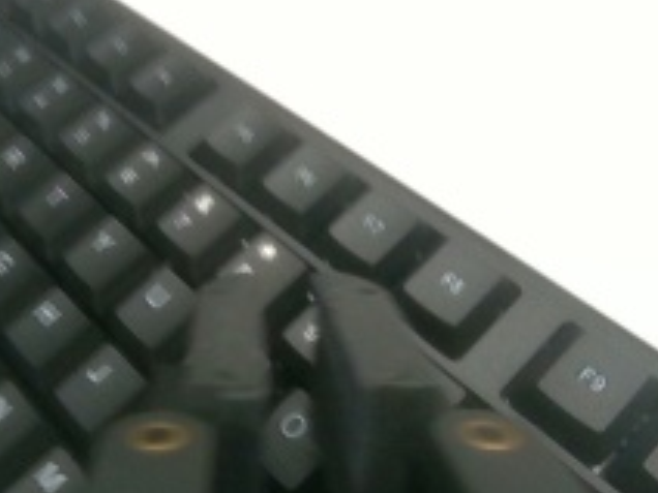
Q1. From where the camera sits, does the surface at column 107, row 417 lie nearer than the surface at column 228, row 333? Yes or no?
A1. no

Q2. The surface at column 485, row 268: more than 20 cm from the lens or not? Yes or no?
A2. no

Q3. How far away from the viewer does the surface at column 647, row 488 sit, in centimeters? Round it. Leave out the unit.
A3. 11

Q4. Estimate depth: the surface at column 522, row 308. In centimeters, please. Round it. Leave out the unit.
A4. 13

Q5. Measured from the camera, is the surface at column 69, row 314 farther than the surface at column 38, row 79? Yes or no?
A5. no

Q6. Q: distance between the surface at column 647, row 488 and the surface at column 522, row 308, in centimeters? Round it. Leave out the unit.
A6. 3

